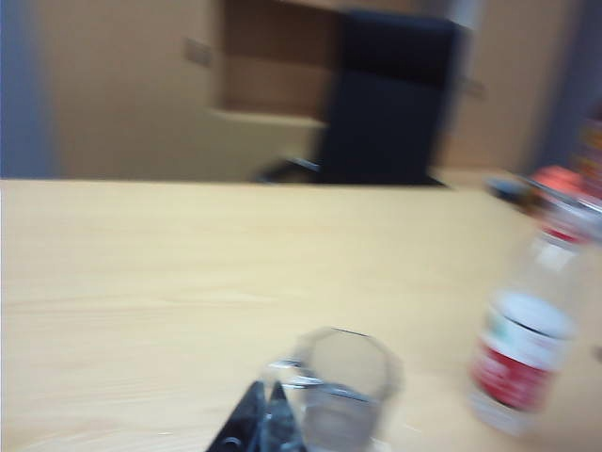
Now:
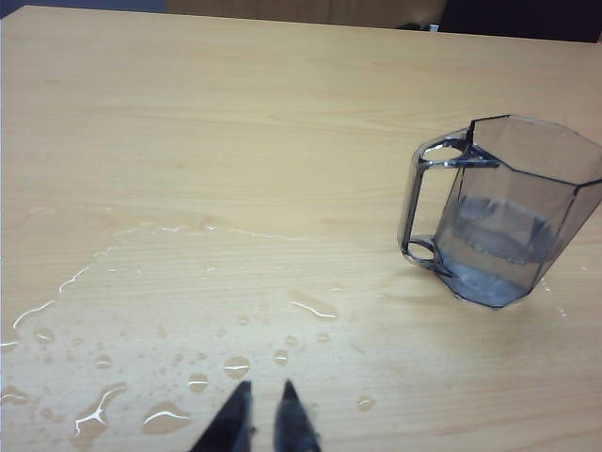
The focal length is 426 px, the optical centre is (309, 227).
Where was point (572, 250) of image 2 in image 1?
[401, 408]
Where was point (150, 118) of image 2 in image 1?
[49, 310]
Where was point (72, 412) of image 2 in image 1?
out of view
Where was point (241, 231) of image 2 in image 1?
[132, 431]
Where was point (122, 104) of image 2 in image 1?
[21, 296]
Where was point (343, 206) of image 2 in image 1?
[224, 390]
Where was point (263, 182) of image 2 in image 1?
[154, 372]
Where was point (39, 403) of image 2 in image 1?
out of view
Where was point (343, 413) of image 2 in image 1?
out of view
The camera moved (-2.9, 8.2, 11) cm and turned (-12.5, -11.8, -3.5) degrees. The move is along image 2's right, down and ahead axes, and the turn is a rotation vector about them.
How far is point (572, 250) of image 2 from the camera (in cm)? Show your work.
In image 1: (401, 408)
Lens distortion: small
Without the rotation = (401, 408) rotated by (12.5, 11.8, 3.5) degrees = (480, 321)
Shift in x = 480 − 572 = -92 px
Pixels from centre = 480 − 309 = 171 px
Depth = (focal length × move right − pixels from centre × move ahead) ÷ shift = (426 × (-2.9) − 171 × 11) ÷ (-92) = (-1235.4 − 1881) ÷ (-92) = -3116.4 ÷ (-92) = 33.9 cm
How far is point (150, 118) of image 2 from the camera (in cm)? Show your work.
In image 1: (49, 310)
Lens distortion: small
Without the rotation = (49, 310) rotated by (12.5, 11.8, 3.5) degrees = (159, 201)
Shift in y = 201 − 118 = 83 px
Pixels from centre = 201 − 227 = -26 px
Depth = (focal length × move down − pixels from centre × move ahead) ÷ shift = (426 × 8.2 − (-26) × 11) ÷ 83 = (3493.2 − (-286)) ÷ 83 = 3779.2 ÷ 83 = 45.5 cm
